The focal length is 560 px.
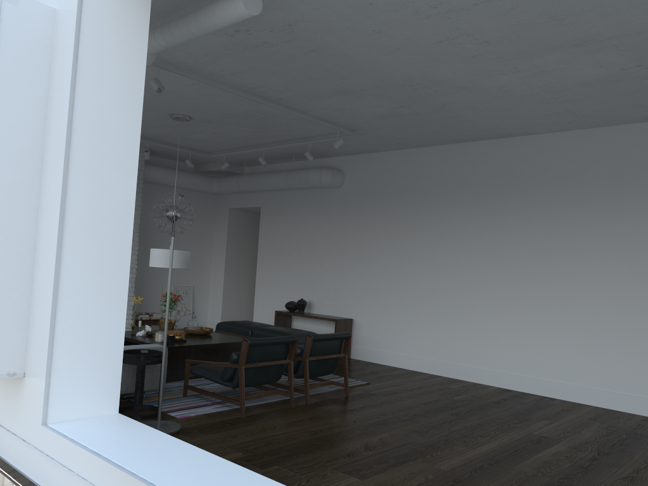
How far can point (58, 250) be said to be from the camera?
2525mm

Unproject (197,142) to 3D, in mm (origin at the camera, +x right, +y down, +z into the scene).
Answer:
(-1993, -1584, 8861)

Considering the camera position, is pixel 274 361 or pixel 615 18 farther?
pixel 274 361

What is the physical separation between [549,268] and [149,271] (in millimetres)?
6845

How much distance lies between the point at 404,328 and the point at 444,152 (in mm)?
2589

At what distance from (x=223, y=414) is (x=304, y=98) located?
3.41 m

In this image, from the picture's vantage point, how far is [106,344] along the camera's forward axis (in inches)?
106

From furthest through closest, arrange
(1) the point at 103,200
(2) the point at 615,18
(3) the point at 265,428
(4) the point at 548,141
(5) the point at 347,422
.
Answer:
(4) the point at 548,141 → (5) the point at 347,422 → (3) the point at 265,428 → (2) the point at 615,18 → (1) the point at 103,200

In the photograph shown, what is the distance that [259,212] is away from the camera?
1147cm

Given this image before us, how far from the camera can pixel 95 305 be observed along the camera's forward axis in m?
2.66

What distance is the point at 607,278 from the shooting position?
6.41 m

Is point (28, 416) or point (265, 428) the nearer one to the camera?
point (28, 416)

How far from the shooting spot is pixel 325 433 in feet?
15.3

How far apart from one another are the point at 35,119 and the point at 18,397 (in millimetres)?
1764

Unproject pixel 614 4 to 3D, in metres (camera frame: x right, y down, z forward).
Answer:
(1.91, -1.58, 3.70)

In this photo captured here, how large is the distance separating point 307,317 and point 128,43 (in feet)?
21.4

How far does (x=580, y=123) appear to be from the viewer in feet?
21.3

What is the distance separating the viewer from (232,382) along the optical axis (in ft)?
16.9

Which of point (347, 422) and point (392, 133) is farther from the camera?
point (392, 133)

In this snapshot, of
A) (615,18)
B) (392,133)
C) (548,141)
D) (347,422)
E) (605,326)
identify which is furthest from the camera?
(392,133)

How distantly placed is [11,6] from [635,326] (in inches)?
254

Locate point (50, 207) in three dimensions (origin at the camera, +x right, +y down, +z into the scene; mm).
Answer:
(-1692, -221, 3470)

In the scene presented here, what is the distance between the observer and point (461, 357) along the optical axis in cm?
753
